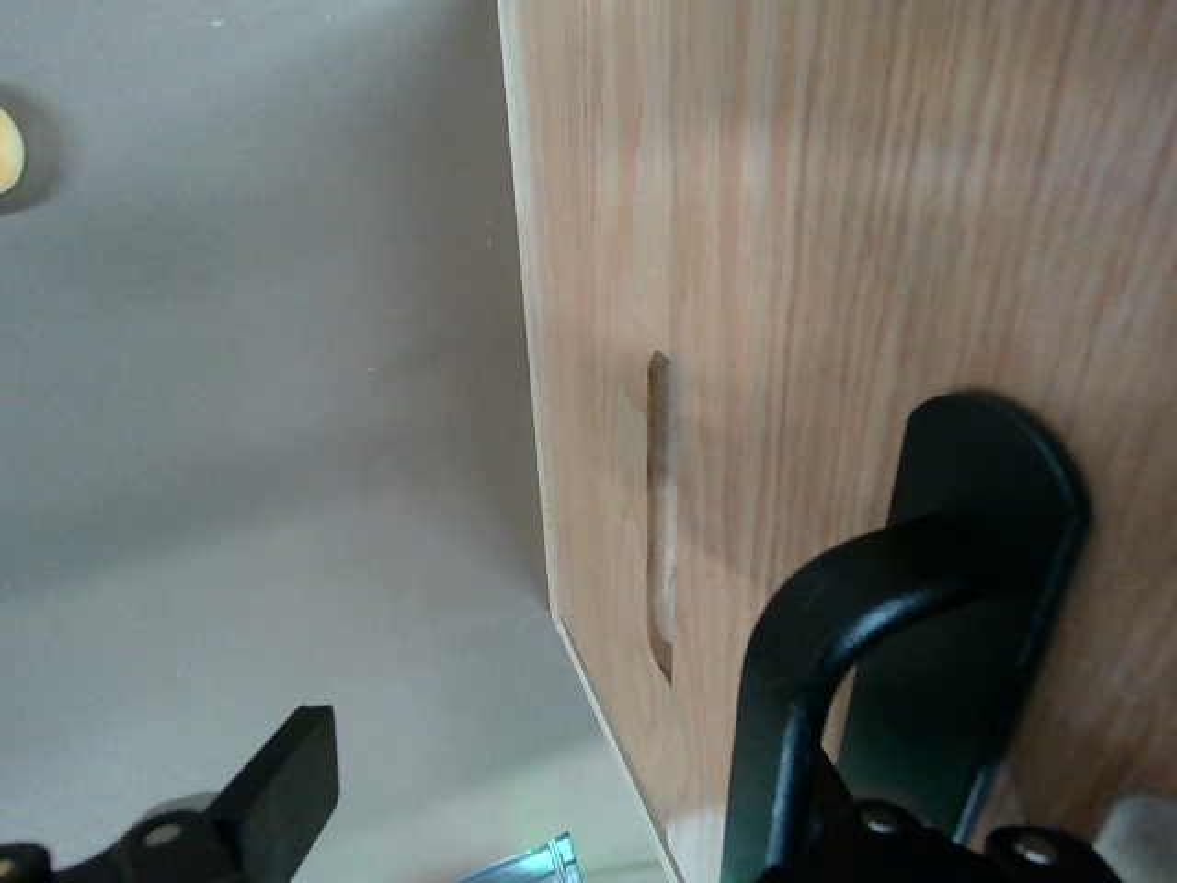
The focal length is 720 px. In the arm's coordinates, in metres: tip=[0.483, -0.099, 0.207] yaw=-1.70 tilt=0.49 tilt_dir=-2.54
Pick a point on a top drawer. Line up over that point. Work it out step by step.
Top drawer: at (865, 241)
Spot straight below the gripper: (415, 357)
Offset right in the image ≈ 0.053 m
Offset up in the image ≈ 0.100 m
Image right, in the arm's axes = (cos(yaw), sin(yaw)) = (cos(-1.70), sin(-1.70)) = (-0.129, -0.992)
Image up, in the arm's axes = (-sin(yaw), cos(yaw)) = (0.992, -0.129)
Move = offset right × image right + offset up × image up = 0.053 × (-0.129, -0.992) + 0.100 × (0.992, -0.129) = (0.092, -0.065) m
Target = tip + move = (0.483, -0.099) + (0.092, -0.065) = (0.575, -0.164) m
Length of the move = √(0.092² + (-0.065)²) = 0.113 m
Lined up to begin with (within 0.02 m)? 0.113 ≥ 0.02, so no
